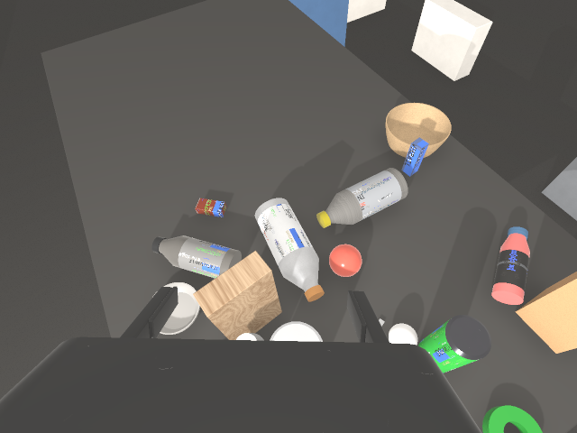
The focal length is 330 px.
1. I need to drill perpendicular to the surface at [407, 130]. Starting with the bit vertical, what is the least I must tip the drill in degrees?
0°
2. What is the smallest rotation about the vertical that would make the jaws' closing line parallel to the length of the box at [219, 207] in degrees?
12°
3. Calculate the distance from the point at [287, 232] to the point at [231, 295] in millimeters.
196 mm
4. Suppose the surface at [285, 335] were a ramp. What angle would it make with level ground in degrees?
0°
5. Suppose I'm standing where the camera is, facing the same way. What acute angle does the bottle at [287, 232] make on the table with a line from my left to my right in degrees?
66°
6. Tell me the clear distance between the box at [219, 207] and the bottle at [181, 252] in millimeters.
71 mm
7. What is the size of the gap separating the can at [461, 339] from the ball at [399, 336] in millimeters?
6 mm
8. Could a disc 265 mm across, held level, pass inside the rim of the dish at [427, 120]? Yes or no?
no
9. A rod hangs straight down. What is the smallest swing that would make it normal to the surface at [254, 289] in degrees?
89°
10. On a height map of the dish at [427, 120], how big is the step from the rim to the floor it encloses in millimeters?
47 mm
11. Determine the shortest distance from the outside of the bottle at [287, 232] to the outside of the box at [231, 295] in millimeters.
34 mm
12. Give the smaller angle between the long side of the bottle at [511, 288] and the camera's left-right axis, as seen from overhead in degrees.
63°
